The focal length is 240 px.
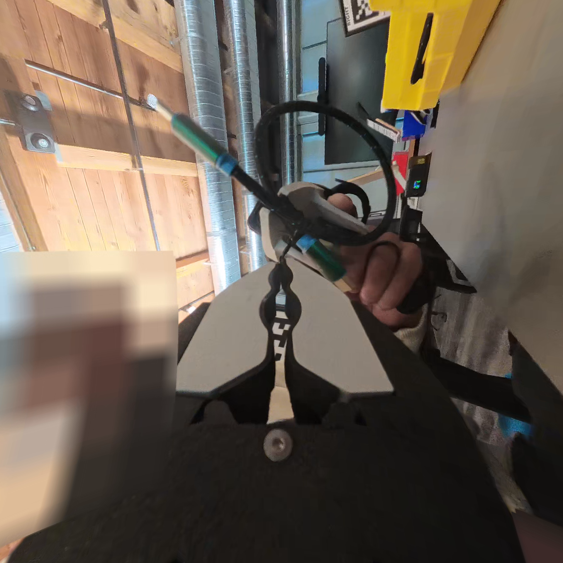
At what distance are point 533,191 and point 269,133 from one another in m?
5.32

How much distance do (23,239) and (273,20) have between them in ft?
17.23

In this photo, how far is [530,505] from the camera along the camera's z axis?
4.94 inches

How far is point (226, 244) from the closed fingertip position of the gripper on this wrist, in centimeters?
326.7

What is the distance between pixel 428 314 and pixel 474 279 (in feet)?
0.31

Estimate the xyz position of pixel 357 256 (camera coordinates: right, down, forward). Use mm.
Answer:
(61, -20, 190)

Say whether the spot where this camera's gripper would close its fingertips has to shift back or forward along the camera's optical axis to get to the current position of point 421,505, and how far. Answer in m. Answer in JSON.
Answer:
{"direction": "back", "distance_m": 0.102}

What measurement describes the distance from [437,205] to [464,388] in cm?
30.0

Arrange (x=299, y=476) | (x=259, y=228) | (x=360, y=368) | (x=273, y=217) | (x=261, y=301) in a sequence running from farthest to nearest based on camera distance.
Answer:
(x=259, y=228) → (x=273, y=217) → (x=261, y=301) → (x=360, y=368) → (x=299, y=476)

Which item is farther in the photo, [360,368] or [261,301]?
[261,301]

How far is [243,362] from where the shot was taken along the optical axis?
0.232 ft

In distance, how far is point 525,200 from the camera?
0.413 feet

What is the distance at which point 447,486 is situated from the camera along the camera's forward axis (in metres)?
0.04

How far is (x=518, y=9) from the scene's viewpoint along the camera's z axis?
16.7 centimetres

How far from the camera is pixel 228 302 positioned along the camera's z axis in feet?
0.31

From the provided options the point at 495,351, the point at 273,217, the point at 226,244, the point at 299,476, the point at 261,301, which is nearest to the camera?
the point at 299,476

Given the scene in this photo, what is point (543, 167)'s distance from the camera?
0.371ft

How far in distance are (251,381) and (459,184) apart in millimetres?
330

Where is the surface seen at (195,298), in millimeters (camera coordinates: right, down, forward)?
(-1315, 266, 3598)

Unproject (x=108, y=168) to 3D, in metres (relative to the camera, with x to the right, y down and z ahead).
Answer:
(-1.632, -1.066, 2.222)

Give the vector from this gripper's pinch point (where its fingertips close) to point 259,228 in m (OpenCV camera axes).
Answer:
(-0.026, -0.054, 0.142)

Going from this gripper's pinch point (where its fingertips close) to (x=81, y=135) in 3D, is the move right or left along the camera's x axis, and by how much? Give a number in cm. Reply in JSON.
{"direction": "left", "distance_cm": 186.7}

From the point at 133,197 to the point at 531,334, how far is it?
10.911 ft

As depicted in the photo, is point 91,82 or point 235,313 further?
point 91,82

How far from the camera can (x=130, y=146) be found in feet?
8.58

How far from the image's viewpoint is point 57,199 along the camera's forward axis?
1.92m

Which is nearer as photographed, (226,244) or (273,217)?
(273,217)
